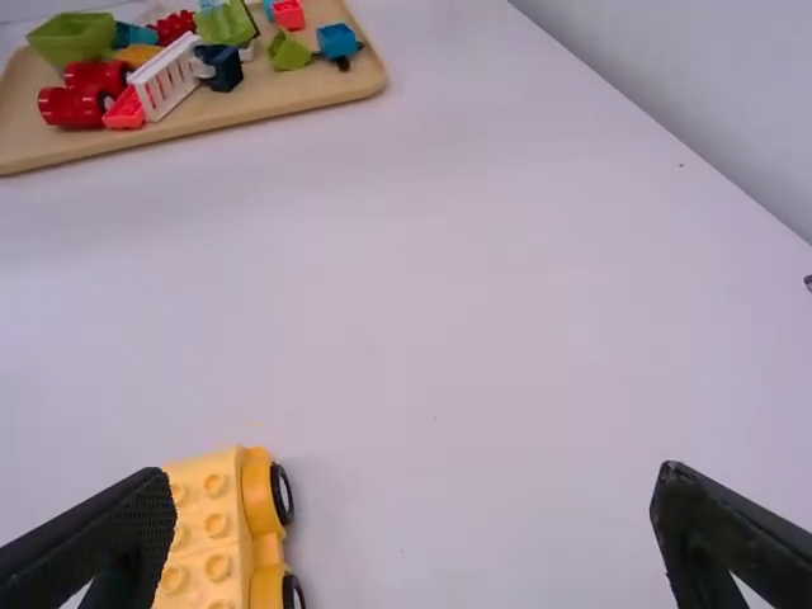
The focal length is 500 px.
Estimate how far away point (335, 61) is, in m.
0.512
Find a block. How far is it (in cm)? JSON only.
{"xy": [336, 38], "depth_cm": 49.6}
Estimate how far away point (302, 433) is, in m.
0.257
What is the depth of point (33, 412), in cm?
27.4
